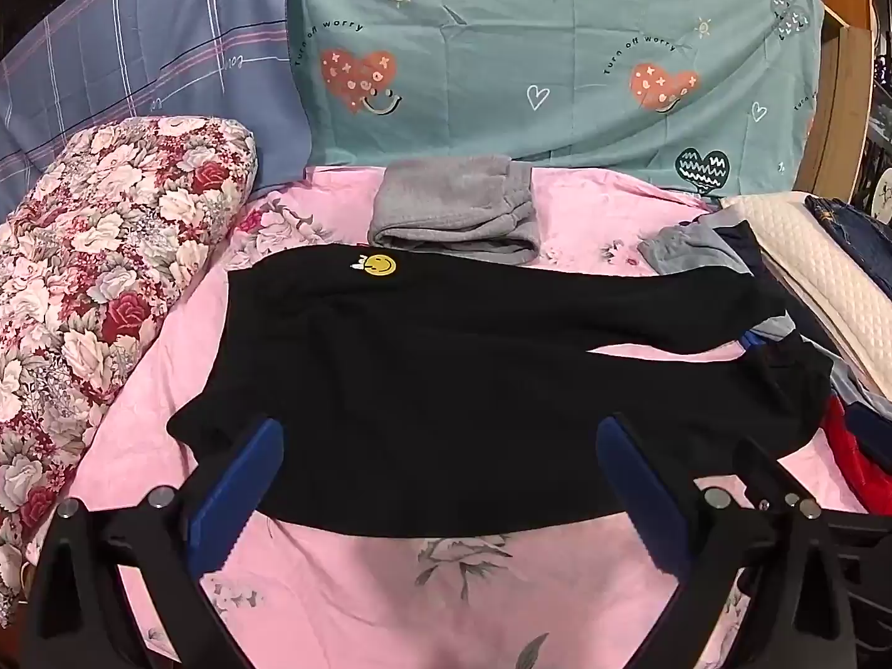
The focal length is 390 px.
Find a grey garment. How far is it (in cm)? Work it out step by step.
Position in the image: (463, 207)
Endpoints: (377, 192), (534, 214)
Size in pixels = sqrt((534 - 377)**2 + (214 - 192)**2) = 159 px
Real size ~ 22.4 cm
Depth = focal length * real size / size in pixels = 390 * 22.4 / 159 = 54.9 cm
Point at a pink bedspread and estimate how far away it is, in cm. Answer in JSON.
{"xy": [519, 626], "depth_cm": 18.8}
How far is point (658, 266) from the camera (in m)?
0.521
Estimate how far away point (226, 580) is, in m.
0.199
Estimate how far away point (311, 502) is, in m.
0.265
